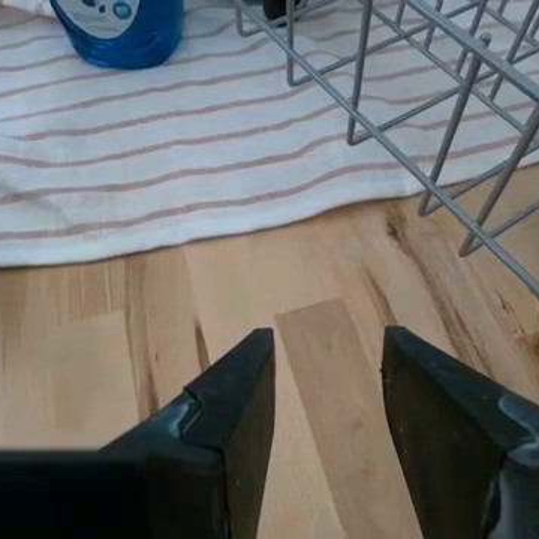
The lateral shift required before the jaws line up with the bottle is 13.8 cm left.
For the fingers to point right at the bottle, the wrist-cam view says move up.
